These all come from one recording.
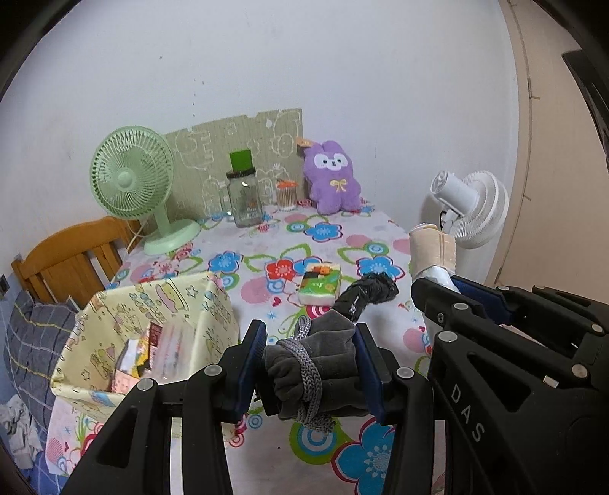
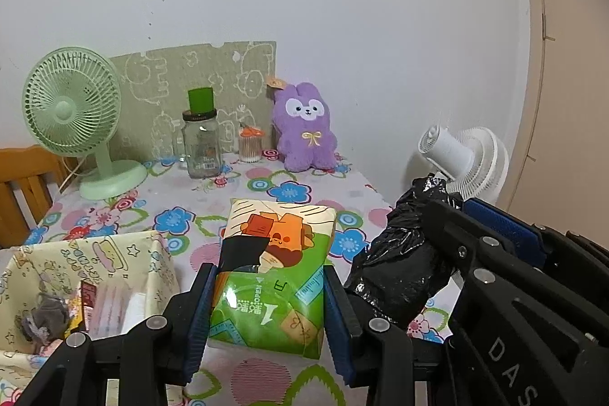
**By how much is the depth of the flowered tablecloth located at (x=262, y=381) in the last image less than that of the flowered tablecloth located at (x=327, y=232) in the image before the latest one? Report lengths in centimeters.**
27.1

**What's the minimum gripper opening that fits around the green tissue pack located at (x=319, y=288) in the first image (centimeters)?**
5.5

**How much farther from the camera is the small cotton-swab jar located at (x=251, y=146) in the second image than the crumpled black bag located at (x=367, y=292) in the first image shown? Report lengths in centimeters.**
33.6

